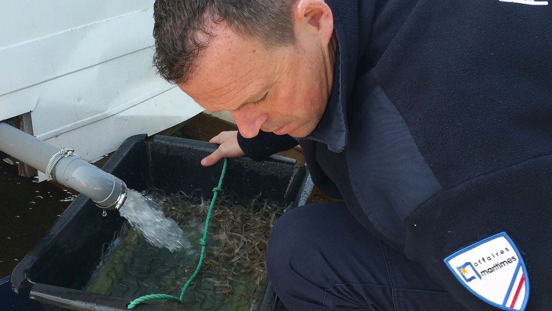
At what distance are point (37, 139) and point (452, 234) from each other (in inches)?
50.6

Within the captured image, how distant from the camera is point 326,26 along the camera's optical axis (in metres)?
1.33

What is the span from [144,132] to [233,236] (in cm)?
53

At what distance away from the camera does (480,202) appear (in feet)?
3.84

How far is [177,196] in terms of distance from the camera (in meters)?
2.54

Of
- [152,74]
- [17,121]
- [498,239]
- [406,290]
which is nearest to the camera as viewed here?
[498,239]

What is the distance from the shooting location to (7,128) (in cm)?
198

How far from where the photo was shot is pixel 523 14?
126cm

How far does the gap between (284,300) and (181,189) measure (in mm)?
920

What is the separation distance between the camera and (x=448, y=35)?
1232 mm

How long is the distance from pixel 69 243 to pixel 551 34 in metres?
1.39

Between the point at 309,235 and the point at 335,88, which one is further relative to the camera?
the point at 309,235

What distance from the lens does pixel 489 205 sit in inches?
46.1

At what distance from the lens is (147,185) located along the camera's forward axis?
2.55 metres

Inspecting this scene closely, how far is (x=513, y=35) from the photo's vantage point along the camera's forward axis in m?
1.23

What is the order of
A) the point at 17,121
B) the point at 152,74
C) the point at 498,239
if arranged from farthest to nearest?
the point at 152,74 > the point at 17,121 > the point at 498,239

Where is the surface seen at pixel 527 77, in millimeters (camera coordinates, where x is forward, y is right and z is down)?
(1205, 404, -126)

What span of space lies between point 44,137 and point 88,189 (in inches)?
11.2

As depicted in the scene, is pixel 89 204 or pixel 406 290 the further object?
pixel 89 204

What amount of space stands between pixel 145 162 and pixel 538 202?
1.60 m

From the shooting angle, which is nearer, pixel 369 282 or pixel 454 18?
pixel 454 18

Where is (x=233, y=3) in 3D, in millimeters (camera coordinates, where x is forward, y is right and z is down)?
(1251, -75, -269)

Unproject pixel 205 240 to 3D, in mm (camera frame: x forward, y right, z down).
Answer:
(2299, -229, 272)
